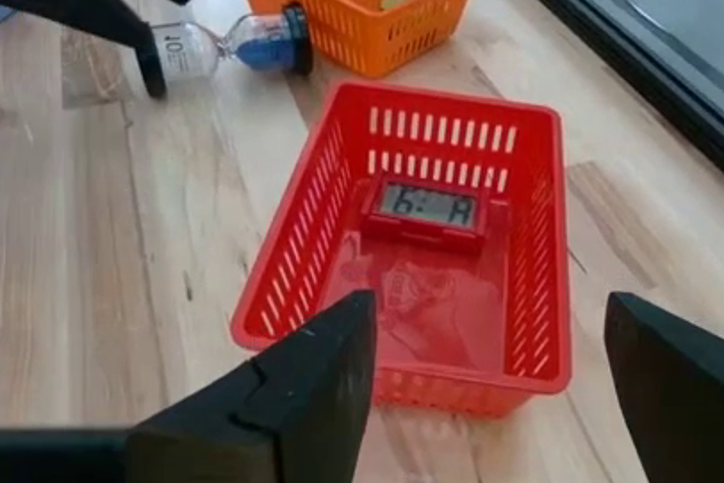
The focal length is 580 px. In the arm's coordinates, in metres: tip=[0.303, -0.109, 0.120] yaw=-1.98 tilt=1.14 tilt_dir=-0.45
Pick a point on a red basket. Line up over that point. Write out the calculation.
Red basket: at (295, 294)
Spot straight below the gripper: below the picture
Gap right in the picture: about -0.060 m
Gap up in the picture: about 0.080 m
Picture right, in the arm's axes = (cos(yaw), sin(yaw)) = (cos(-1.98), sin(-1.98)) = (-0.398, -0.917)
Picture up, in the arm's axes = (-sin(yaw), cos(yaw)) = (0.917, -0.398)
Move = gap right * picture right + gap up * picture up = -0.060 * (-0.398, -0.917) + 0.080 * (0.917, -0.398) = (0.097, 0.023) m
Target = tip + move = (0.303, -0.109) + (0.097, 0.023) = (0.400, -0.086) m
Distance to move = sqrt(0.097^2 + 0.023^2) = 0.100 m
Lined up already (within 0.02 m)? 0.100 >= 0.02, so no
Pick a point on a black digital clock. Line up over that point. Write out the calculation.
Black digital clock: at (428, 212)
Spot straight below the gripper: below the picture
Gap right in the picture: about -0.004 m
Gap up in the picture: about 0.143 m
Picture right, in the arm's axes = (cos(yaw), sin(yaw)) = (cos(-1.98), sin(-1.98)) = (-0.398, -0.917)
Picture up, in the arm's axes = (-sin(yaw), cos(yaw)) = (0.917, -0.398)
Move = gap right * picture right + gap up * picture up = -0.004 * (-0.398, -0.917) + 0.143 * (0.917, -0.398) = (0.133, -0.053) m
Target = tip + move = (0.303, -0.109) + (0.133, -0.053) = (0.436, -0.162) m
Distance to move = sqrt(0.133^2 + (-0.053)^2) = 0.143 m
Lined up already (within 0.02 m)? 0.143 >= 0.02, so no
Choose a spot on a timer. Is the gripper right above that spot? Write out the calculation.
Timer: at (232, 49)
Spot straight below the gripper: below the picture
Gap right in the picture: about -0.134 m
Gap up in the picture: about 0.278 m
Picture right, in the arm's axes = (cos(yaw), sin(yaw)) = (cos(-1.98), sin(-1.98)) = (-0.398, -0.917)
Picture up, in the arm's axes = (-sin(yaw), cos(yaw)) = (0.917, -0.398)
Move = gap right * picture right + gap up * picture up = -0.134 * (-0.398, -0.917) + 0.278 * (0.917, -0.398) = (0.308, 0.012) m
Target = tip + move = (0.303, -0.109) + (0.308, 0.012) = (0.611, -0.097) m
Distance to move = sqrt(0.308^2 + 0.012^2) = 0.308 m
Lined up (within 0.02 m)? 0.308 >= 0.02, so no
